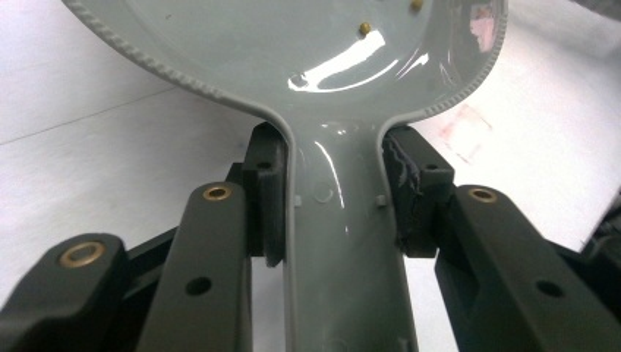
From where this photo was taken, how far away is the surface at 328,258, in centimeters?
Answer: I'd say 8.0 cm.
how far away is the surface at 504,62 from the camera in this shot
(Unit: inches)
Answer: Maybe 10.0 in.
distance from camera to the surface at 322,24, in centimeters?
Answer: Its depth is about 12.6 cm.
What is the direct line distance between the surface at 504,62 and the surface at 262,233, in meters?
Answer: Looks like 0.265 m.
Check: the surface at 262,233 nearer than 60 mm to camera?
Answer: no
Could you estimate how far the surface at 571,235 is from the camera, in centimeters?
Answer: Maybe 19.9 cm.
